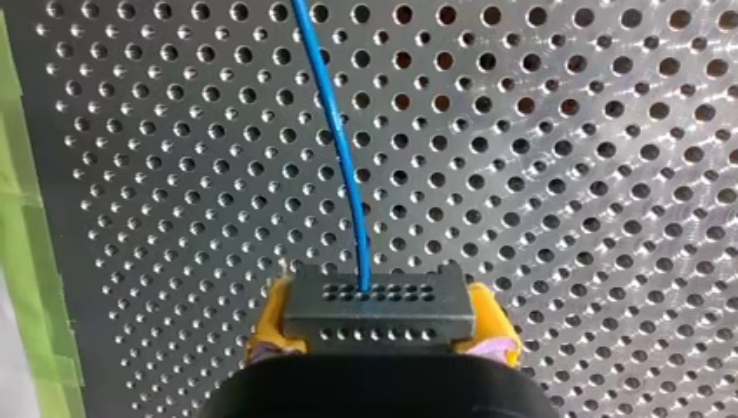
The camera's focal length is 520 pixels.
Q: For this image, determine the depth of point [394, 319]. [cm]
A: Looks like 11.0 centimetres.
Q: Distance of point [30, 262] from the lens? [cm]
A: Looks like 34.6 centimetres.
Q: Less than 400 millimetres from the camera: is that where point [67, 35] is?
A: Yes.
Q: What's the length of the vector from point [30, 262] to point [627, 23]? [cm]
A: Around 37.4 centimetres.
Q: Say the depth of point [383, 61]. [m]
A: I'd say 0.256 metres.
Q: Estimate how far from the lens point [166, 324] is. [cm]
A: Looks like 35.1 centimetres.
